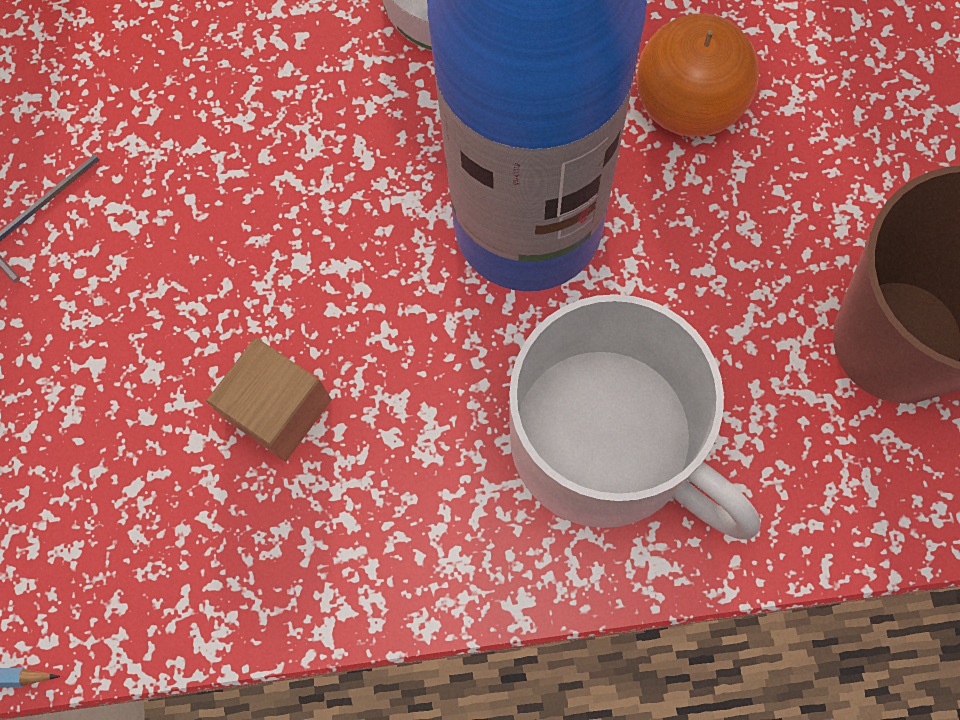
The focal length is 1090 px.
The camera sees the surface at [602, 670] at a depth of 119.1 centimeters.
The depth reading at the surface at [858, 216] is 54.9 centimeters.
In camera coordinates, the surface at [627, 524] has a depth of 50.7 centimeters.
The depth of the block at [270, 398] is 49.1 centimeters.
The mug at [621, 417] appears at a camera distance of 51.8 centimeters.
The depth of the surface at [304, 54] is 58.5 centimeters.
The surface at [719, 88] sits 51.8 centimeters from the camera.
